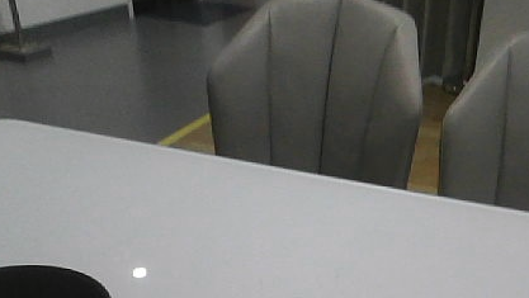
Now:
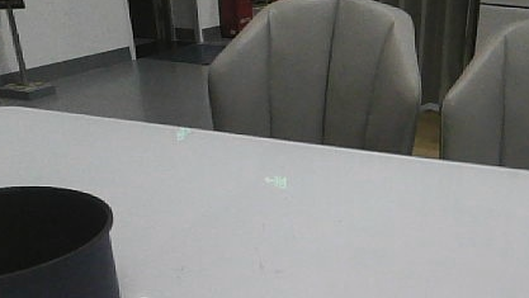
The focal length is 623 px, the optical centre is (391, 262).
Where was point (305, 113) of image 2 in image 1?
[304, 119]
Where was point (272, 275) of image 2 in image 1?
out of view
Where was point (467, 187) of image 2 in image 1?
[463, 232]
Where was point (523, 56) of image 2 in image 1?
[526, 72]
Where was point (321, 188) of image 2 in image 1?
[318, 232]
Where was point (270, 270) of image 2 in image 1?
out of view
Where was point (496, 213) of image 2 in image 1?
[490, 268]
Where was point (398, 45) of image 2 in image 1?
[401, 54]
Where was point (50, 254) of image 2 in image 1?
out of view
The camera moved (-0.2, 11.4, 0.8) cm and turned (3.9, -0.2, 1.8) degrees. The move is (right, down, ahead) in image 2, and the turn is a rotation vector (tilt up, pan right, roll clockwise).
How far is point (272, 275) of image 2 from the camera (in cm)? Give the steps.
In image 1: out of view, so can't triangulate
Depth: about 59.4 cm
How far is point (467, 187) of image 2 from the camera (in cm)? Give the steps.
In image 1: (463, 232)
Lens distortion: small
Without the rotation = (463, 232) rotated by (-3.9, 0.2, -1.8) degrees = (465, 272)
Shift in y = 272 - 187 = 85 px
Pixels from centre = 272 - 262 = 10 px
Depth = (focal length * move down - pixels from centre * move ahead) / shift = (623 * 11.4 - 10 * 0.8) / 85 = (7102.2 - 8) / 85 = 7094.2 / 85 = 83.5 cm
